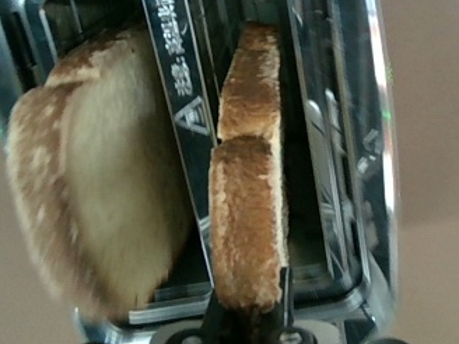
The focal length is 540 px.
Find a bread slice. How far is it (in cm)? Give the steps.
Position in the image: (104, 206)
Opposite edges: (67, 56), (127, 311)
Span in the image = √((127 - 67)² + (311 - 56)²) = 262 px
Physical span ≈ 9.6 cm
Depth = focal length × physical span / span in the image = 540 × 9.6 / 262 = 19.8 cm
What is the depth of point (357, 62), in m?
0.21
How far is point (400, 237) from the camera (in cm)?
44.4
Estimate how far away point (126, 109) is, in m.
0.20
